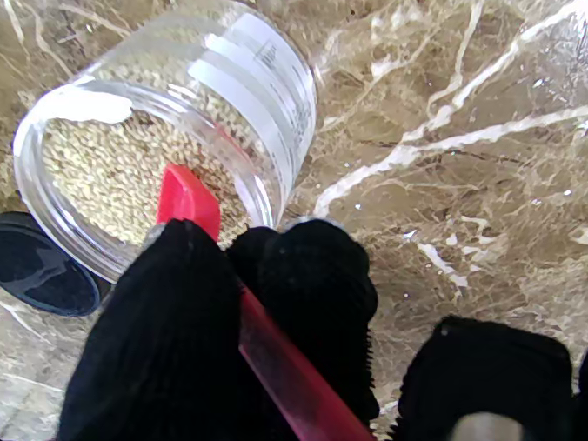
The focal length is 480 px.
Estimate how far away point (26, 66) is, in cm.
22.5
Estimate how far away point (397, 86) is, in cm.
20.0
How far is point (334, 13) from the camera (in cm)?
18.4
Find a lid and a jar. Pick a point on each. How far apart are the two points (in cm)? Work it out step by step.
Lid: pixel (36, 265), depth ≈ 32.1 cm
Jar: pixel (171, 134), depth ≈ 14.5 cm
Difference across the image ≈ 14.2 cm
Depth difference = 32.1 - 14.5 = 17.6 cm
Distance = sqrt(difference across the image^2 + depth difference^2) = sqrt(14.2^2 + 17.6^2) = 22.6 cm
